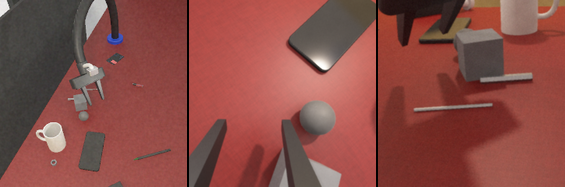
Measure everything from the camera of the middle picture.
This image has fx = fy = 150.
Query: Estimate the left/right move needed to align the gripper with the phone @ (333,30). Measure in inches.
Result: 4 in right
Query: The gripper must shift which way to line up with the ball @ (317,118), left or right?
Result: right
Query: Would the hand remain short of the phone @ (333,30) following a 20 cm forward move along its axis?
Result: no
